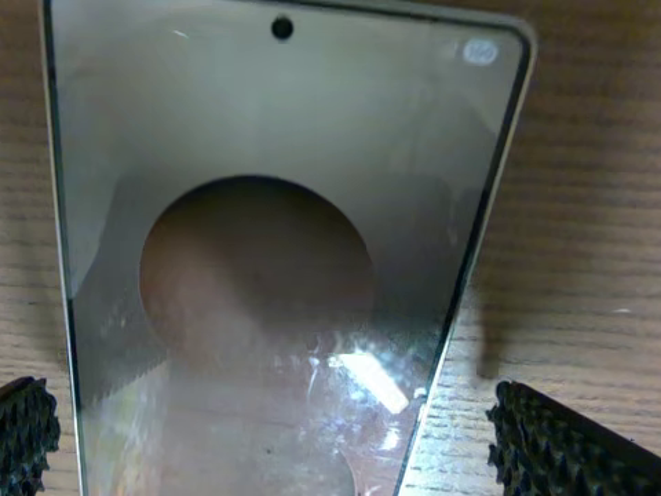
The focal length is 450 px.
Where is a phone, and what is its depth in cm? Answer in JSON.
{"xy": [282, 131], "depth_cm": 8.0}
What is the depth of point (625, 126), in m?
0.079
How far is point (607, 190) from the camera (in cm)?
8.3
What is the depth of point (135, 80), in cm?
7.7
